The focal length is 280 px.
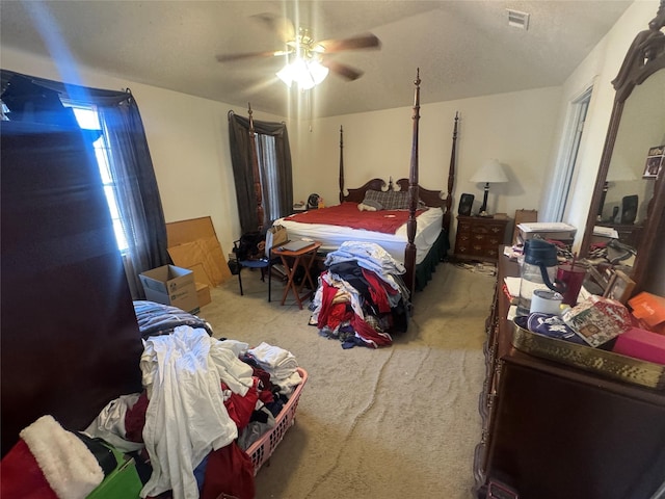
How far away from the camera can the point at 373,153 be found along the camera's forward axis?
466 centimetres

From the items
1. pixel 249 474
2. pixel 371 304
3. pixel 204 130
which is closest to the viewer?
pixel 249 474

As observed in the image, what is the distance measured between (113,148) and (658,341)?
11.8 feet

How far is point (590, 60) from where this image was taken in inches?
91.0

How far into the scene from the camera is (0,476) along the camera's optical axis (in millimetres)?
584

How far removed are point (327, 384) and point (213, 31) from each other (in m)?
2.89

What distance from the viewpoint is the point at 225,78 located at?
3.11 metres

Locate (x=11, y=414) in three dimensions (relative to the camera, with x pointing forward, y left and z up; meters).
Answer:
(0.66, 0.74, -0.38)

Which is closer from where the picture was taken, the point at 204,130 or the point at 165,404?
the point at 165,404

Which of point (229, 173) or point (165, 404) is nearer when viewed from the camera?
point (165, 404)

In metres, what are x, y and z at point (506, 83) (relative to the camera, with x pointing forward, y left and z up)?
(3.39, -2.07, 1.98)

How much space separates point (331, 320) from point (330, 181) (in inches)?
130

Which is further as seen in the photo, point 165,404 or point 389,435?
point 389,435

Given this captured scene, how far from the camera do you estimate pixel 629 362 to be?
71 centimetres

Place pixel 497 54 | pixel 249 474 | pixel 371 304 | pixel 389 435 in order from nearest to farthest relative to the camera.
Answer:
1. pixel 249 474
2. pixel 389 435
3. pixel 371 304
4. pixel 497 54

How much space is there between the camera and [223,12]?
7.14ft

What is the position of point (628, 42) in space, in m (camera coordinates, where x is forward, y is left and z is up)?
(1.64, -1.70, 1.19)

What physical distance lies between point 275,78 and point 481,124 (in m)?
2.75

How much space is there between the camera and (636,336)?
0.72 meters

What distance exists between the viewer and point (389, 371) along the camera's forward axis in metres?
1.98

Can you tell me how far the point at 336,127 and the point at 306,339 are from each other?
149 inches

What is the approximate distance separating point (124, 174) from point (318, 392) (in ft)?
8.63

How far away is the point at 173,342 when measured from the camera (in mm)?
1159
